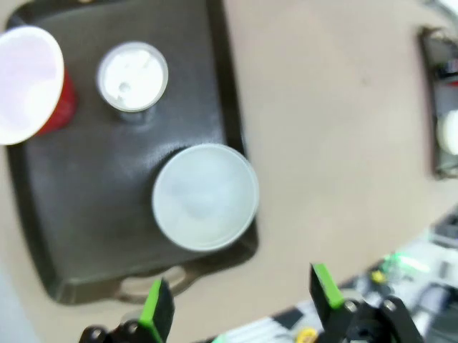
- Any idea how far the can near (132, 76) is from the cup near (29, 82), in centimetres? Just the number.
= 8.9
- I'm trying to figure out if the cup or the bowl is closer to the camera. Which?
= cup
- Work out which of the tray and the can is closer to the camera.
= can
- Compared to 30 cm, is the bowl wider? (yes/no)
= no
